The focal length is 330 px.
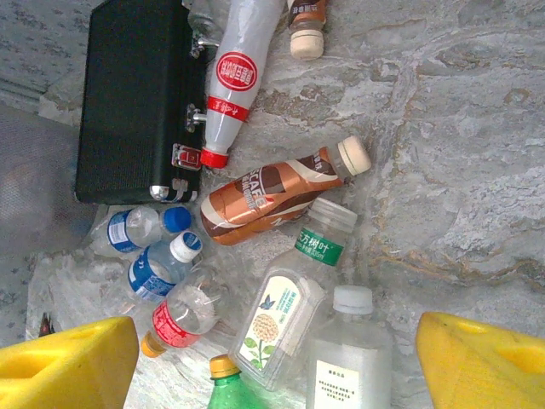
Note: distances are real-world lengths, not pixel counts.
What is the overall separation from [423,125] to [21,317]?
2.884ft

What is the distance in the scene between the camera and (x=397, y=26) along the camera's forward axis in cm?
29.4

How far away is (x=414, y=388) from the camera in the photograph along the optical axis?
0.857ft

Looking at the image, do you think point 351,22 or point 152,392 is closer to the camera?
point 351,22

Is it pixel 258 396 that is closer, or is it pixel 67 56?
pixel 258 396

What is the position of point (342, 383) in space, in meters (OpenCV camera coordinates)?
(0.049, 0.127, 0.235)

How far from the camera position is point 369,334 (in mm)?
252

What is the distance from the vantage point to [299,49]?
0.321 meters

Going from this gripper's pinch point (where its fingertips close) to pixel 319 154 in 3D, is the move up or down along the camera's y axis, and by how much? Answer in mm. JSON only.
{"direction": "up", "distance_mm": 79}

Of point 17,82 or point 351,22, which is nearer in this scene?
point 351,22

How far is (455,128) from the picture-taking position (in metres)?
0.260

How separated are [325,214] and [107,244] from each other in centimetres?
31.5

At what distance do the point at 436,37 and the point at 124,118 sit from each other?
35.9cm

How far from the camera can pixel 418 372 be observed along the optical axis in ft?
0.854

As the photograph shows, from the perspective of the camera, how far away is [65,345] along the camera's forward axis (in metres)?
0.073

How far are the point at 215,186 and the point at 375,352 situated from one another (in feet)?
0.853

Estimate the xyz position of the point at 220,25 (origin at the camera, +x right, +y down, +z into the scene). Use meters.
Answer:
(-0.059, -0.198, 0.365)

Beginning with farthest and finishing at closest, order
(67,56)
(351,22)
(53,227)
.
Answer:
(67,56), (53,227), (351,22)

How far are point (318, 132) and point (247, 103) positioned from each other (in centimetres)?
8.9

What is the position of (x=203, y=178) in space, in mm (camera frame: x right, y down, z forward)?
(-90, -34, 423)

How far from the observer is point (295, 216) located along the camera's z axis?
1.038 feet

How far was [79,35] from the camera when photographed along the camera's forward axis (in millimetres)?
602

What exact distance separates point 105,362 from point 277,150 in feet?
0.985

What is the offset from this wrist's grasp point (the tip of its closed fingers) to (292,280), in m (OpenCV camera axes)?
(0.014, 0.026, 0.175)

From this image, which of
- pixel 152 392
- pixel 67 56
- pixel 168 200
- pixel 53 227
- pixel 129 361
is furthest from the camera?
pixel 67 56

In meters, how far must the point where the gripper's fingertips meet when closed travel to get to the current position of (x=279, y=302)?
0.182

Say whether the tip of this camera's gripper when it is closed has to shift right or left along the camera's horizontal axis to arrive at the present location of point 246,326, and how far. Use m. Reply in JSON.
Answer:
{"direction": "left", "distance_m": 0.024}
